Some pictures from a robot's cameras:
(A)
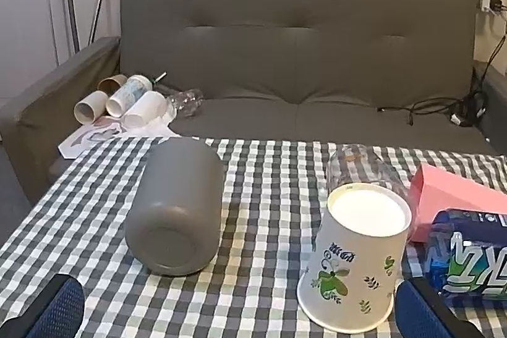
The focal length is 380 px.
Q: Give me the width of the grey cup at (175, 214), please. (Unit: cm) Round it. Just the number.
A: 6
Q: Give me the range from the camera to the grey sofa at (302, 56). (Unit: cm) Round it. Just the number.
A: 110
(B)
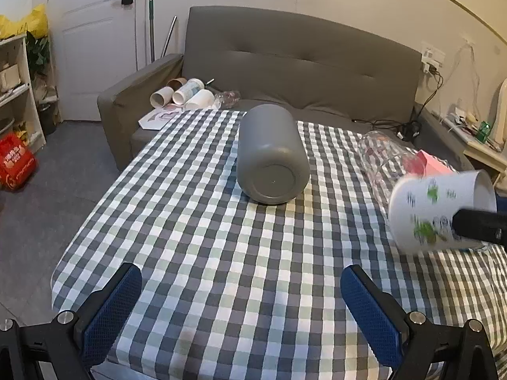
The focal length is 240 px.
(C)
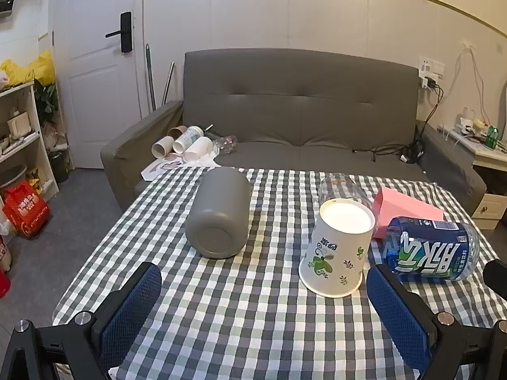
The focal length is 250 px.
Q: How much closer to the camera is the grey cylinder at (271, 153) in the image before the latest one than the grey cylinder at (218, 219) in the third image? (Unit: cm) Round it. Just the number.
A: 4
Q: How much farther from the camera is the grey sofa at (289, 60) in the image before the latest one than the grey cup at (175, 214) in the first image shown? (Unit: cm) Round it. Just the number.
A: 70
